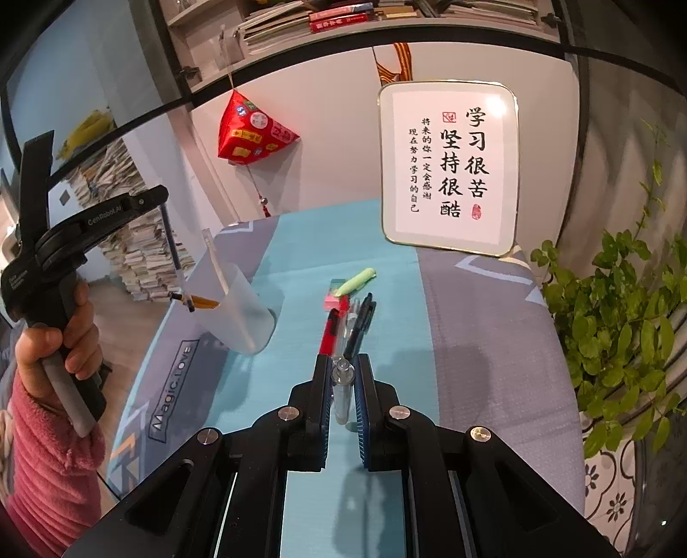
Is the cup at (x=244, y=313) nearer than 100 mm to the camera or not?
Nope
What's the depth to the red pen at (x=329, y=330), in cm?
29.5 cm
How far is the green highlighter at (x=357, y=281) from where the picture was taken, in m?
0.331 m
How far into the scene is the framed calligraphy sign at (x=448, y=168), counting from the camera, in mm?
300 mm
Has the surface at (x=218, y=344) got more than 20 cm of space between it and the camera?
Yep
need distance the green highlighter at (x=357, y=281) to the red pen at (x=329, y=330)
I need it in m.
0.075 m
